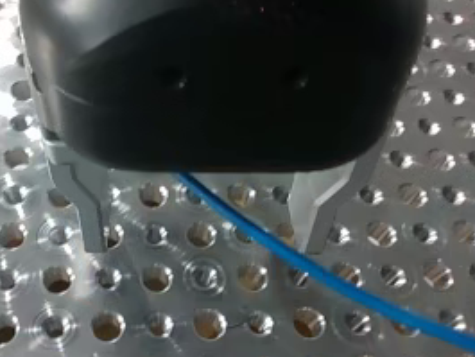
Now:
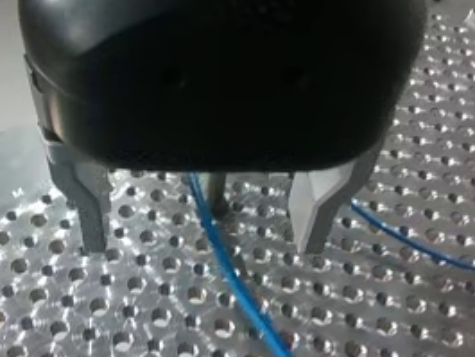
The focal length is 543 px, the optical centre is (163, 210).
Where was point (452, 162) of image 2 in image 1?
out of view
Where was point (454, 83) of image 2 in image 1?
out of view
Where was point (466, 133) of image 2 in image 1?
out of view
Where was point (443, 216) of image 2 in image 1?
out of view
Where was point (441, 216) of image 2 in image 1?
out of view
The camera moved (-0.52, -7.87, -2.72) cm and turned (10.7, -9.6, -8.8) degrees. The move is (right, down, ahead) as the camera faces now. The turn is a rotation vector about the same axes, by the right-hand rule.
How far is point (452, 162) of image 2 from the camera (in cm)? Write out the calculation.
In image 1: out of view, so can't triangulate
Depth by eye ≈ 31.1 cm
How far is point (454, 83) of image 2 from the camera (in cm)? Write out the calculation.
In image 1: out of view, so can't triangulate
Depth by eye ≈ 35.6 cm
